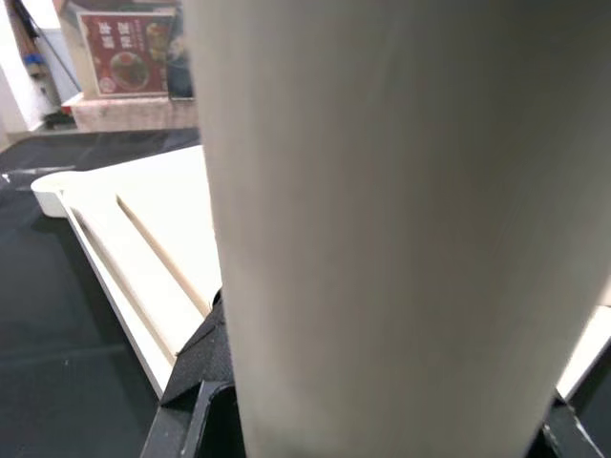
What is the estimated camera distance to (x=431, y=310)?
0.053 metres

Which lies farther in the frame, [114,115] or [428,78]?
[114,115]

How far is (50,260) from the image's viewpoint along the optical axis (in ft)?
1.212

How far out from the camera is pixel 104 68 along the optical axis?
941mm

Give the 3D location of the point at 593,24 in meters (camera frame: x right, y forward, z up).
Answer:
(0.031, 0.043, 0.022)

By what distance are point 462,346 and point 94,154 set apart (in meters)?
0.687

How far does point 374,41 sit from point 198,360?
2.40 inches

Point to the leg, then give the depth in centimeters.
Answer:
[382, 211], 5.0 centimeters

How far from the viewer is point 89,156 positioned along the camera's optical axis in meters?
0.614

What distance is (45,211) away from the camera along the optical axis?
1.396ft

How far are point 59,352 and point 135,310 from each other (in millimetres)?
64

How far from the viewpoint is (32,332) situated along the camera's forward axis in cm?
29.1

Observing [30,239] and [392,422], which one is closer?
[392,422]

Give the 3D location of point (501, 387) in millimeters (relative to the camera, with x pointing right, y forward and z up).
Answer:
(28, 57, -24)

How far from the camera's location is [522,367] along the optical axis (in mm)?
56

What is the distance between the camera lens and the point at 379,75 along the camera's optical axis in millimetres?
47

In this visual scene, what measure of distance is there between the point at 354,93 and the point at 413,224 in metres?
0.018

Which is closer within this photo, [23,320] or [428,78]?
[428,78]
